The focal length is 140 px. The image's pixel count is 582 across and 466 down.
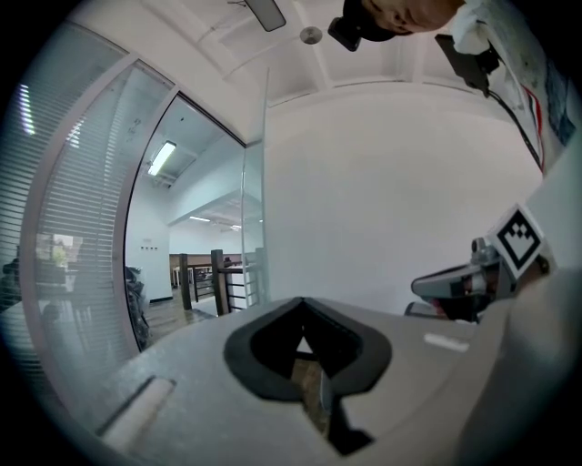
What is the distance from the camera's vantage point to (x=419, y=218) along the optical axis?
873 mm

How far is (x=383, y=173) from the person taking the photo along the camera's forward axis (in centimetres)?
102.2

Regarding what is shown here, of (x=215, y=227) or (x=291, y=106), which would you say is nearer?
(x=291, y=106)

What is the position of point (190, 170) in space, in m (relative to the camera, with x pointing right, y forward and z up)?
(-2.405, 2.526, 1.367)

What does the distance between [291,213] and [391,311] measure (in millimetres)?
1208

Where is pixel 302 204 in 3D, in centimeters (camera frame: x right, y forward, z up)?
(6.1, 125.2, 24.3)

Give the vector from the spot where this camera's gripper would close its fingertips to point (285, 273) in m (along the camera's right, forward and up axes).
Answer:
(-0.106, 1.110, -0.343)

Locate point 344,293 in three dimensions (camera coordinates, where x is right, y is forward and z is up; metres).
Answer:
(0.390, 1.011, -0.510)

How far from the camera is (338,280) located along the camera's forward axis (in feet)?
3.417

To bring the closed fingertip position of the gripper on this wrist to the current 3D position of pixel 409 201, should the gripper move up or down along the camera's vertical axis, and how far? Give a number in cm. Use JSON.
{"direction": "up", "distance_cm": 28.9}

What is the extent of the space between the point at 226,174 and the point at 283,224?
4.733ft

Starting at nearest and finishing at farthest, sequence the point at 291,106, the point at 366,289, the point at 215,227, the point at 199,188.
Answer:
the point at 366,289, the point at 291,106, the point at 199,188, the point at 215,227

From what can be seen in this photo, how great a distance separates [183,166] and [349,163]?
143.06 inches

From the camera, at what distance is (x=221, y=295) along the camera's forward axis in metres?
1.729

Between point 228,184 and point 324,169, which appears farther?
point 228,184

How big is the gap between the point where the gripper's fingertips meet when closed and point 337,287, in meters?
1.065

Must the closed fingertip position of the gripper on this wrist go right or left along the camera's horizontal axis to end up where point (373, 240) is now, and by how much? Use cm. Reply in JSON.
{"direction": "right", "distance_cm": 60.3}

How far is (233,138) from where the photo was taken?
1.090 meters

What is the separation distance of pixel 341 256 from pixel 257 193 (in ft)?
2.914

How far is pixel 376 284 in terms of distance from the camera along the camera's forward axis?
93.8 cm

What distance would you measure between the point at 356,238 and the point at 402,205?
47.1 centimetres

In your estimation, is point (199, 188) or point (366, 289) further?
point (199, 188)

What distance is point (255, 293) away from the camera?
1054 mm

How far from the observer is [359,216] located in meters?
1.055

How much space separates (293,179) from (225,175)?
1.313 meters

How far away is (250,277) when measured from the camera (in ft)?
3.504

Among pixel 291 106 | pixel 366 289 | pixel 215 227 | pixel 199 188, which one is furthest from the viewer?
pixel 215 227
